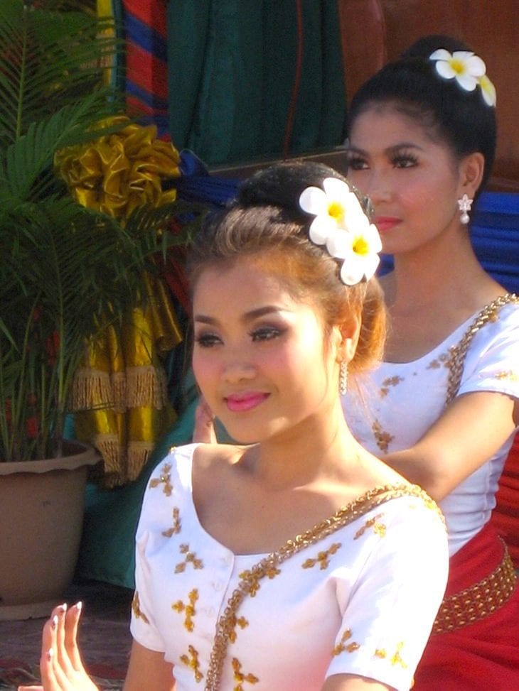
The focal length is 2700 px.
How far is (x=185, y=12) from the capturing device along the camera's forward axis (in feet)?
27.8

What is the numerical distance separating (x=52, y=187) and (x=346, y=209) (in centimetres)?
499

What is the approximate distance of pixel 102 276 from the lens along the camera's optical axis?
805 centimetres

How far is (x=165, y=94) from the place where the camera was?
886 cm

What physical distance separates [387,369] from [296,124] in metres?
4.45

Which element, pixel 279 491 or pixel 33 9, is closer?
pixel 279 491

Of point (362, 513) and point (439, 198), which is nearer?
point (362, 513)

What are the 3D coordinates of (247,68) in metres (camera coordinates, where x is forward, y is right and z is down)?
(8.61, -0.04, -0.88)

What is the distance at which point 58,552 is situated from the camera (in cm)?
827

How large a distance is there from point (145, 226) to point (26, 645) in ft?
4.29

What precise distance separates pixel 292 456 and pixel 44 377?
184 inches

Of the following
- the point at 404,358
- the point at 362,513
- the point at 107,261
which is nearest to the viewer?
the point at 362,513

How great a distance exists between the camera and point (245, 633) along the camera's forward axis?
138 inches

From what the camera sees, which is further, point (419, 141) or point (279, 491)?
point (419, 141)

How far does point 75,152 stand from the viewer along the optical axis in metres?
8.26

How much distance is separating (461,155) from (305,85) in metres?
4.15

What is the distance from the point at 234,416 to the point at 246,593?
9.1 inches

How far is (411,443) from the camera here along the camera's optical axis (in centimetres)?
450

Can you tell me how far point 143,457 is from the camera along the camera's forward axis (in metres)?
8.44

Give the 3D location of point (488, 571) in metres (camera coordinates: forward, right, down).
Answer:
(4.48, 0.38, 0.37)

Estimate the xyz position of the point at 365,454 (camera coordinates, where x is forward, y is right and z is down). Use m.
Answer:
(3.72, 0.15, 0.15)

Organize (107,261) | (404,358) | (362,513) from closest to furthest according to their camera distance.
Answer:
1. (362,513)
2. (404,358)
3. (107,261)

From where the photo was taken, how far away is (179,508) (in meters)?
3.84
